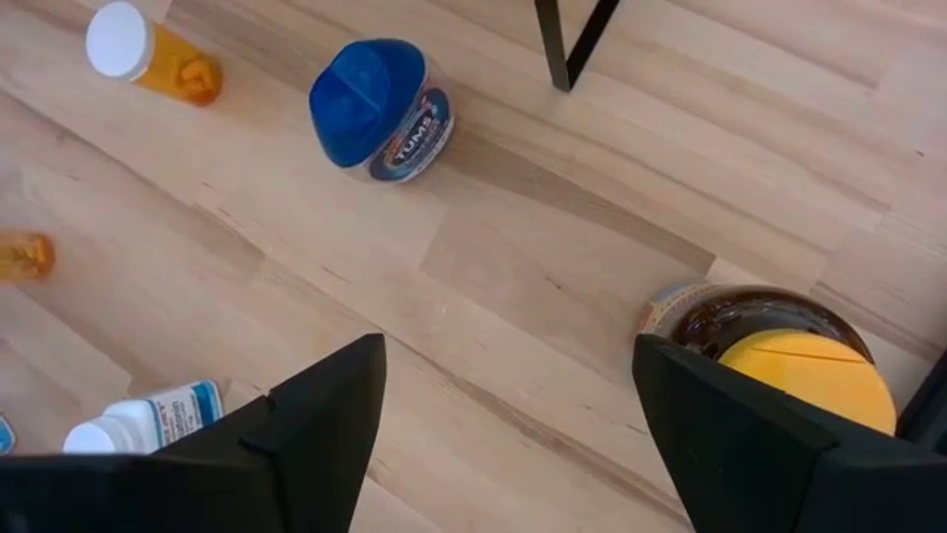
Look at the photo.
**A helper must lay a rope straight from the camera to one object. Which requires the shortest rope, the blue bottle @ <379, 101> or the yellow cap @ <804, 363>?**
The yellow cap

**If a zoomed-in crop is centered on the yellow cap @ <804, 363> and I want it on the blue bottle @ <379, 101> instead, which way do I slide the crop, right or left?**
Left

**Moving the yellow cap @ <804, 363> the greatest distance sideways to touch a side border, which border, left or right, would it touch?**
Left

**Suppose we store range-from-camera for the blue bottle @ <379, 101> and the yellow cap @ <804, 363>. Which gets the maximum of the two ranges, the blue bottle @ <379, 101> or the yellow cap @ <804, 363>?**
The blue bottle

